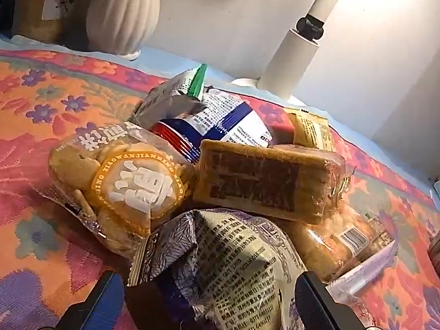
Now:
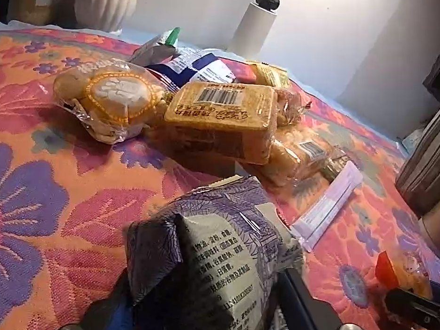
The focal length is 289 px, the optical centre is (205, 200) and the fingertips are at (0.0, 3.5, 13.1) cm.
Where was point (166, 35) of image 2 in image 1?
[189, 78]
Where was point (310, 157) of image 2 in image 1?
[352, 252]
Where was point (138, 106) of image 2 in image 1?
[162, 208]
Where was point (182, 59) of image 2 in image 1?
[208, 115]
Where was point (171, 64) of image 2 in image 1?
[194, 121]
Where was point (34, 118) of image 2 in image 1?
[20, 200]
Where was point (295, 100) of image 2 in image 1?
[341, 173]
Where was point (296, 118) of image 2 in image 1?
[340, 198]
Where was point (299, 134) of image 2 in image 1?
[339, 218]
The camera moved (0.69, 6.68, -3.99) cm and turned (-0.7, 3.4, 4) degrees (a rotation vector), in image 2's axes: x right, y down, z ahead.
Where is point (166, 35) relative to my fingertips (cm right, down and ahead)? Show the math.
Same point in image 1: (189, 78)
Lens distortion: too large to triangulate
Depth by eye ≈ 25.5 cm
Right of the camera ≈ -3.9 cm
Down from the camera ≈ -16.6 cm
Offset = (right, down, depth) - fingertips = (-3.9, -16.6, 25.5) - (0.0, 3.5, 13.1) = (-3.9, -20.1, 12.4) cm
Between the fingers? no
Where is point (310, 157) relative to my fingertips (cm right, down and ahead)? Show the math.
Same point in image 1: (352, 252)
Lens distortion: too large to triangulate
Depth by eye ≈ 22.2 cm
Right of the camera ≈ 8.6 cm
Down from the camera ≈ -3.5 cm
Offset = (right, down, depth) - fingertips = (8.6, -3.5, 22.2) - (0.0, 3.5, 13.1) = (8.6, -7.0, 9.1) cm
Between the fingers? no
